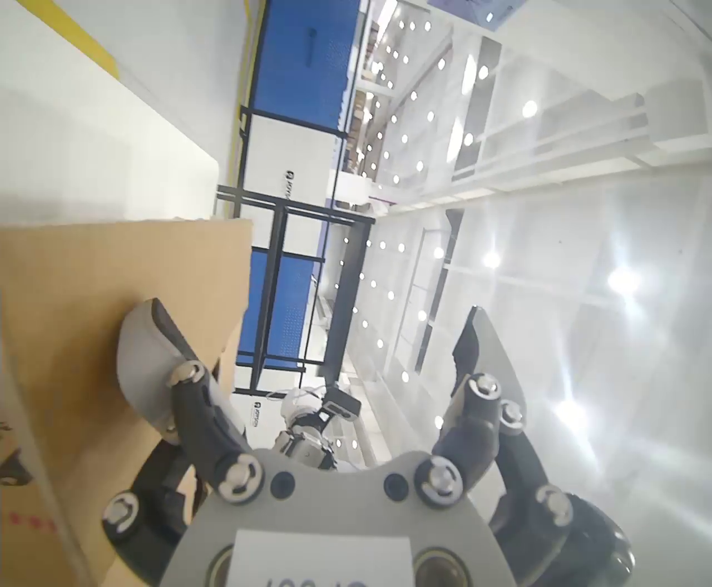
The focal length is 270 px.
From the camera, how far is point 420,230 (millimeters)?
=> Roughly 5673 mm.
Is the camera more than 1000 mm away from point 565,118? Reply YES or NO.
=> YES.
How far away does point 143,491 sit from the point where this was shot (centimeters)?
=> Roughly 7.3 cm.
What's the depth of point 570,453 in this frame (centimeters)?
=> Roughly 308.9 cm.
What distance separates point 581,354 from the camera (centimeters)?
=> Roughly 311.4 cm.
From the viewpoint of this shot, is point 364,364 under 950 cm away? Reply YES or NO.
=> YES.
